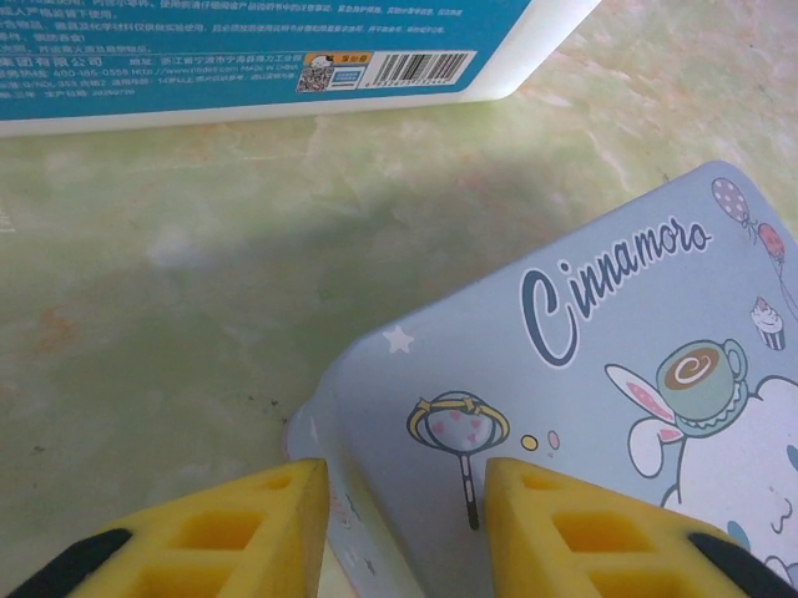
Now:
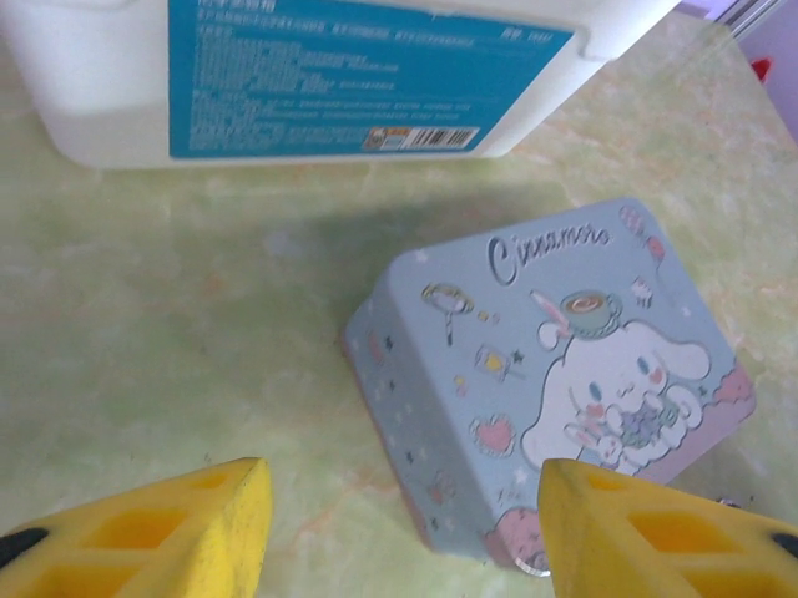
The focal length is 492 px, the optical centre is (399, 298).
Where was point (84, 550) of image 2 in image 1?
on the gripper
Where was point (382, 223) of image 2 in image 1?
[339, 205]
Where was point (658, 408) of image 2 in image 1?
out of view
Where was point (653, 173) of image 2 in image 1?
[697, 112]
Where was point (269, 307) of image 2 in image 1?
[159, 357]
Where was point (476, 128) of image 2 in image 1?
[473, 51]
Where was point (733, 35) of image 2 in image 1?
out of view
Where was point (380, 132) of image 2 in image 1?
[323, 61]
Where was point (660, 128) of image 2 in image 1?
[698, 55]
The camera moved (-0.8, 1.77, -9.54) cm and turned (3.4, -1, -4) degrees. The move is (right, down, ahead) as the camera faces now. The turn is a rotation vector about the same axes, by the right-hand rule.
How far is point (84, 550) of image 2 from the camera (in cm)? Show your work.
Same point in image 1: it moves with the camera, so can't triangulate
Depth by eye: about 6.1 cm
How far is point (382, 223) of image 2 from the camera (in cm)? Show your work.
Same point in image 1: (339, 205)
Lens distortion: small
Corrected for the turn = (339, 205) rotated by (-3.4, 1, 4) degrees = (354, 231)
Parallax in x = 354 - 382 = -28 px
Pixels from centre = 354 - 399 = -45 px
Depth = (focal length * move right - pixels from centre * move ahead) / parallax = (492 * (-0.8) - (-45) * (-9.54)) / (-28) = (-393.6 - 429.3) / (-28) = -822.9 / (-28) = 29.4 cm
